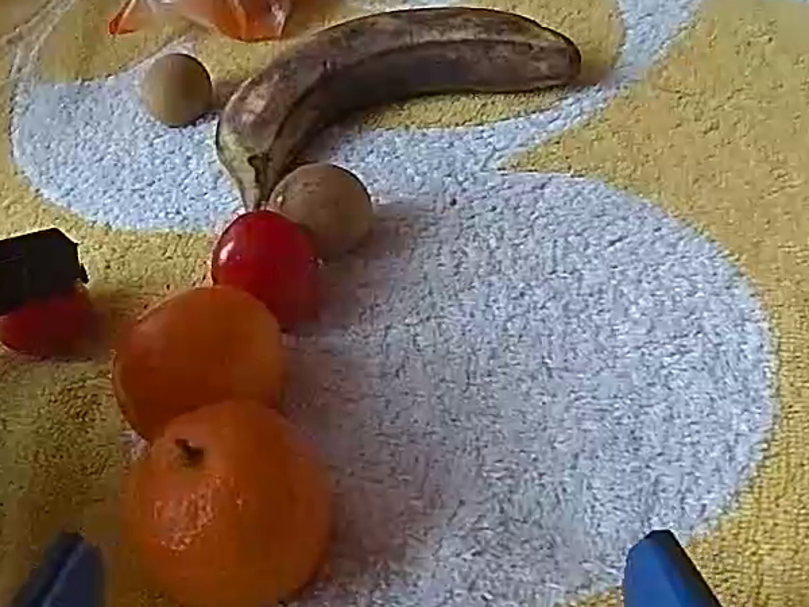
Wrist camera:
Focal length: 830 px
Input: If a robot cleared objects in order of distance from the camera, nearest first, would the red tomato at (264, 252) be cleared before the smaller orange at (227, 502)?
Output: no
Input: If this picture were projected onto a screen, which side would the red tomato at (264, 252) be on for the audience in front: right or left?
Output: left
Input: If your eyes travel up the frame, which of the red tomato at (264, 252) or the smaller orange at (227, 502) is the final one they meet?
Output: the red tomato
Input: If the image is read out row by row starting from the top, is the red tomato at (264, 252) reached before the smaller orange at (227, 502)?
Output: yes
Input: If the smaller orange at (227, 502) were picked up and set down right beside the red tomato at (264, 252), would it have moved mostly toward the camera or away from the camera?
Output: away from the camera
